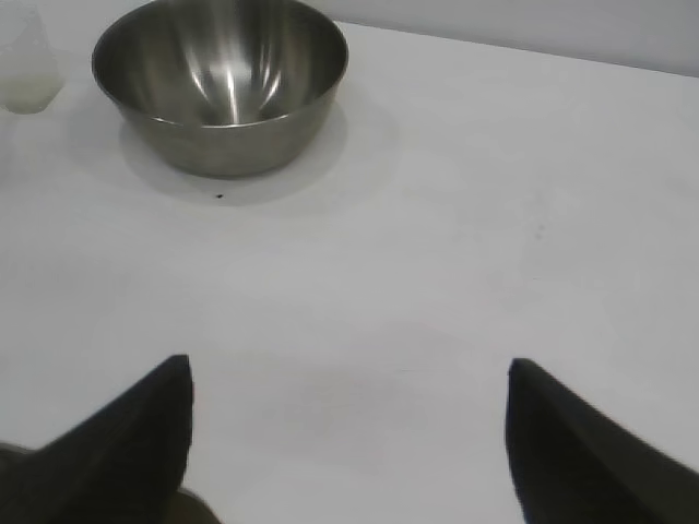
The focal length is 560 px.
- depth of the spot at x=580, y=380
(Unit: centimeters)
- It's about 38 centimeters away.
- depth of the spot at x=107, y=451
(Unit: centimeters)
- It's about 8 centimeters away.
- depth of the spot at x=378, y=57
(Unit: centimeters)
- It's about 64 centimeters away.
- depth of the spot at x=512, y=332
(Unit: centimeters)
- It's about 40 centimeters away.
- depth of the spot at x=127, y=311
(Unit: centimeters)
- It's about 40 centimeters away.
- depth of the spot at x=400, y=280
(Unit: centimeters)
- It's about 43 centimeters away.
